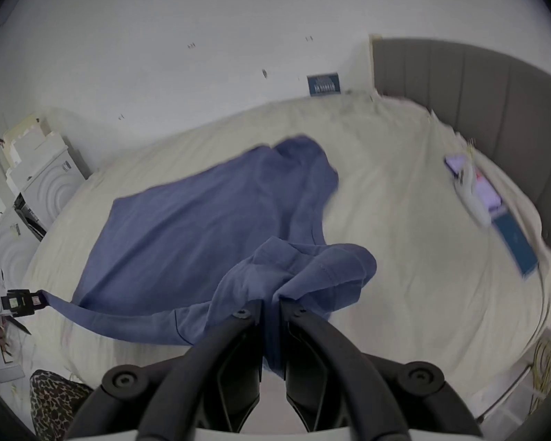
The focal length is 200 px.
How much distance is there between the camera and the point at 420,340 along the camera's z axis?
16.3 centimetres

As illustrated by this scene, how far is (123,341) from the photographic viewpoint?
0.224m

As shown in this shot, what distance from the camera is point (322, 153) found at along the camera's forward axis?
397mm

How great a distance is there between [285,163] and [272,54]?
831mm

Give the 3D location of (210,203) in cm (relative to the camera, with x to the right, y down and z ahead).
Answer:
(-14.0, -3.6, 40.5)

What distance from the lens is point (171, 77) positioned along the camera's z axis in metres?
0.820

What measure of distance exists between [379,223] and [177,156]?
2.349ft

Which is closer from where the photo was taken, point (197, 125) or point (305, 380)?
point (305, 380)

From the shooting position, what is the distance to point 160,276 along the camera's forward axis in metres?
0.300

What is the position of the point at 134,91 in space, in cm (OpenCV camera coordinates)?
(-87.5, -79.6, 82.5)

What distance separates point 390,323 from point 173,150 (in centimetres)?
90.0

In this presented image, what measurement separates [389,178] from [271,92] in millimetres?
906

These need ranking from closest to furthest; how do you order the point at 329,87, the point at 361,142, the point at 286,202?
the point at 286,202 → the point at 361,142 → the point at 329,87

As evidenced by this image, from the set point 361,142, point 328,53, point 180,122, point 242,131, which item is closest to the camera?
point 361,142

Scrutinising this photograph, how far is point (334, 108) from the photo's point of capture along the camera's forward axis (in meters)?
0.668

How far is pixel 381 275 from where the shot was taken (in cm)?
23.5

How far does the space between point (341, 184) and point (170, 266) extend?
0.353 meters

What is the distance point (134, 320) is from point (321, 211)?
36.3 cm

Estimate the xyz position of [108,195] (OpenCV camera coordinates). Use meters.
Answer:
(-0.691, -0.099, 0.613)

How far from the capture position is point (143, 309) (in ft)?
0.843

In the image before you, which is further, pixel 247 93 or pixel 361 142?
pixel 247 93

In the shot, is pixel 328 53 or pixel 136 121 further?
pixel 136 121

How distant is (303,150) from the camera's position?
428mm
